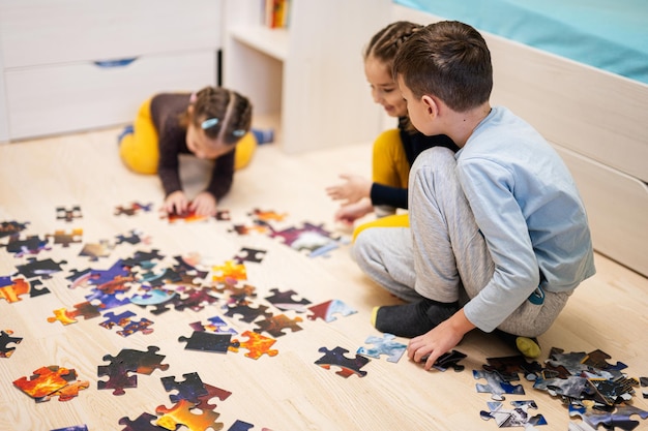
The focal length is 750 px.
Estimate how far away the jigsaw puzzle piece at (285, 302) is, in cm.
191.5
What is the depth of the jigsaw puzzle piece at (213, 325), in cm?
179.0
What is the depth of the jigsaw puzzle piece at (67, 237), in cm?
214.8
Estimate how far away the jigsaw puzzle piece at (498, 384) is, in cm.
164.6
